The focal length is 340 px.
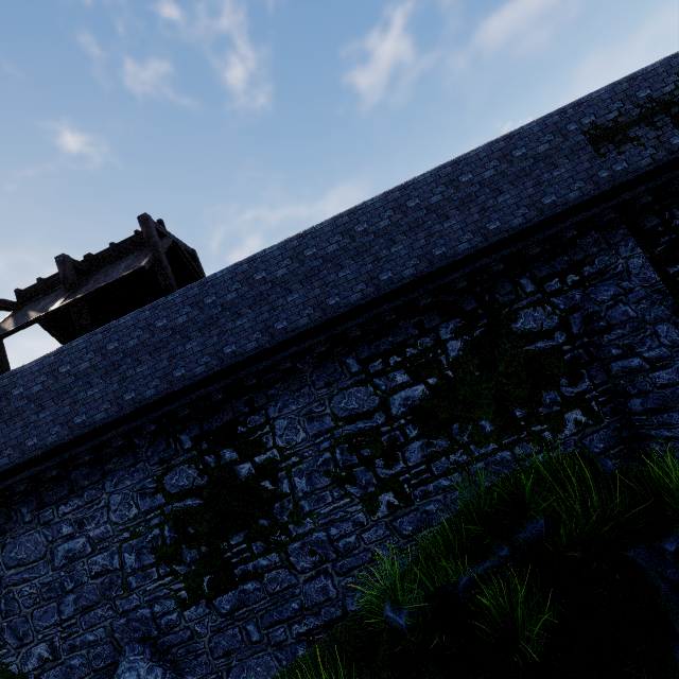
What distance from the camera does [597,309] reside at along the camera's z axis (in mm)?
8250

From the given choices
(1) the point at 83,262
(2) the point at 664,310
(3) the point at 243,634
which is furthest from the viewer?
(1) the point at 83,262

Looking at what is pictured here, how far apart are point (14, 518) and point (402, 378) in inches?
451

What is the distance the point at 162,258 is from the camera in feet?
34.5

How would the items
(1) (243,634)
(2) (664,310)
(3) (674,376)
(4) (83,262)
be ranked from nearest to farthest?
(3) (674,376)
(2) (664,310)
(1) (243,634)
(4) (83,262)

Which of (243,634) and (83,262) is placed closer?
(243,634)

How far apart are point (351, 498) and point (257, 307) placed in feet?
18.0

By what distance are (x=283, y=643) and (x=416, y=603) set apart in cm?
623

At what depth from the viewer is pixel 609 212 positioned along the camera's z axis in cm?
853

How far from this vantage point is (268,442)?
901 cm

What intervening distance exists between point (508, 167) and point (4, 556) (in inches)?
677

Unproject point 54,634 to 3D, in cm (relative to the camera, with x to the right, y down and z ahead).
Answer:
(-749, 776, 892)

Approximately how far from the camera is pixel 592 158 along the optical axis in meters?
8.61

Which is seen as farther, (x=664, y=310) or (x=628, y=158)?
(x=628, y=158)

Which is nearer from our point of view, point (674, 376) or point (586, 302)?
point (674, 376)

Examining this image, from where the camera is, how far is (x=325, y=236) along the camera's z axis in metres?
9.10

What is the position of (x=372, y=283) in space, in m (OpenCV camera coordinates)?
(0.86, -1.44, 8.78)

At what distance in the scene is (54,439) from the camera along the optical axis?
914cm

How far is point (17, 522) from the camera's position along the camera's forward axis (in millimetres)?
9453

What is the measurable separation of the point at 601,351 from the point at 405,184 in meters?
6.44

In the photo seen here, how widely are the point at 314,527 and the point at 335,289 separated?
6109 mm

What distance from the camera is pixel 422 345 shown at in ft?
29.3

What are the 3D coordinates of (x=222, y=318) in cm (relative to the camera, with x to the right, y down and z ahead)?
(-314, -55, 909)
